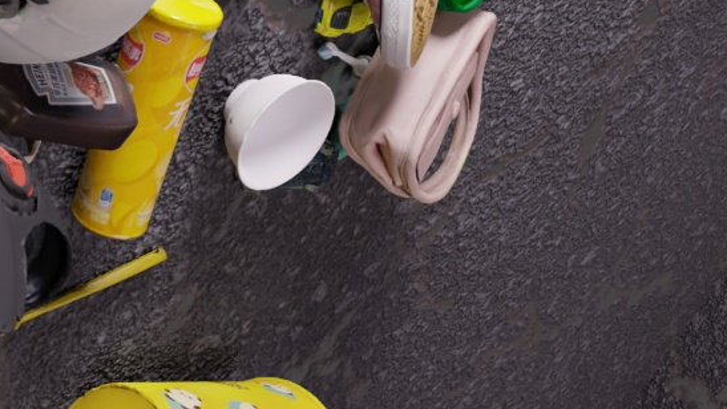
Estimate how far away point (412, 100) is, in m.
1.236
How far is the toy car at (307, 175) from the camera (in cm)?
123.2
